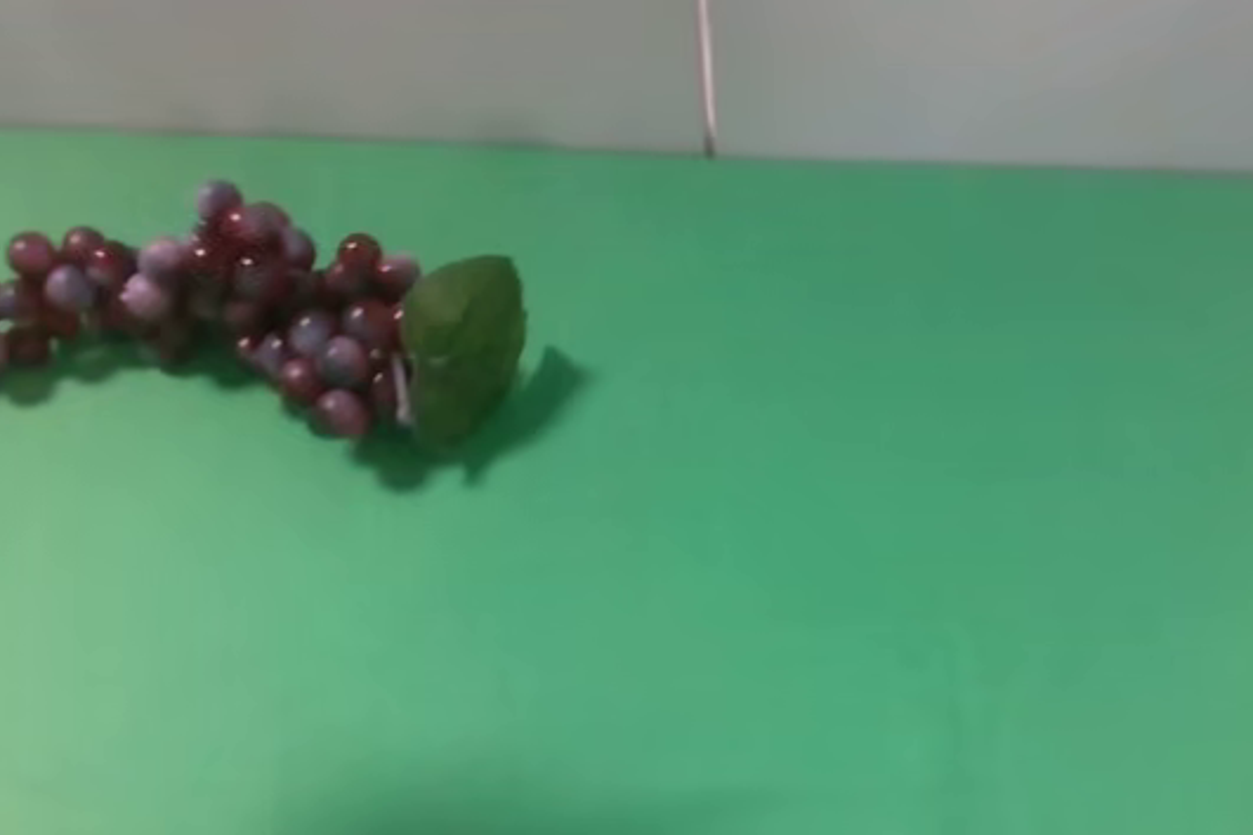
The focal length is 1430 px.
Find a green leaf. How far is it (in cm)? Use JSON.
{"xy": [463, 340], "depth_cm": 52.9}
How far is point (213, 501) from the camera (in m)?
0.56
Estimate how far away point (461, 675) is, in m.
0.51
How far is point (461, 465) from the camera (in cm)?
56.8
